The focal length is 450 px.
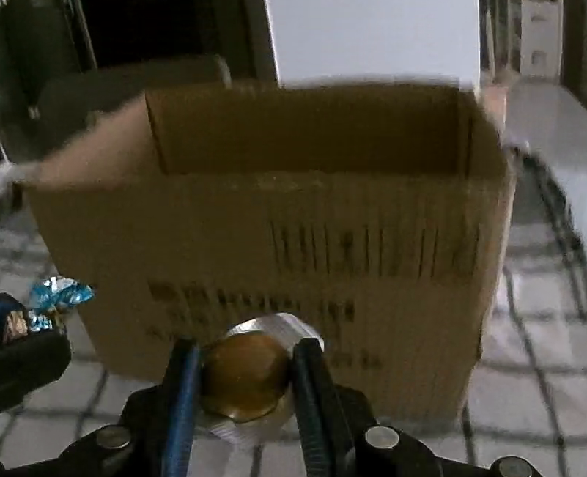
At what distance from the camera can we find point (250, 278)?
0.20 meters

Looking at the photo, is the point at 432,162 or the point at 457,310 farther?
the point at 432,162

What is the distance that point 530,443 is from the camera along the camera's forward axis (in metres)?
0.21

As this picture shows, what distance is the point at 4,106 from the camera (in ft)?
5.24

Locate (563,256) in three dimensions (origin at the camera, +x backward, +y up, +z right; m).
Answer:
(-0.331, -0.015, 0.228)

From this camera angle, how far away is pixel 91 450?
0.229 feet

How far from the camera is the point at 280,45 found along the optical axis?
1197 millimetres

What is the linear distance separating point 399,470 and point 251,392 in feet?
0.17

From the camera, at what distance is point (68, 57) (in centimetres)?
141.9

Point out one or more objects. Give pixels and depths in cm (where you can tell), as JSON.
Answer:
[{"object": "clear wrapper", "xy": [245, 378]}, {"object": "box", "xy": [276, 239], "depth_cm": 18.1}, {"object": "blue candy", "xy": [56, 301], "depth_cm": 13.2}]

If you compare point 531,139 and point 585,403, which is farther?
point 531,139

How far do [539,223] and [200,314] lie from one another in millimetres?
314

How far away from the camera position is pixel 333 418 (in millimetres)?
87

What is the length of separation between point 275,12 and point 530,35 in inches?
97.74

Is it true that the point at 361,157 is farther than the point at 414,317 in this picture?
Yes

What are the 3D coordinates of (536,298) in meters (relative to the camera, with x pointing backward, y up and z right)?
(-0.302, -0.045, 0.182)

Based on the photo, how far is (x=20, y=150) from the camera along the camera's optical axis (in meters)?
1.73

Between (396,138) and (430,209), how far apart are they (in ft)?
0.47
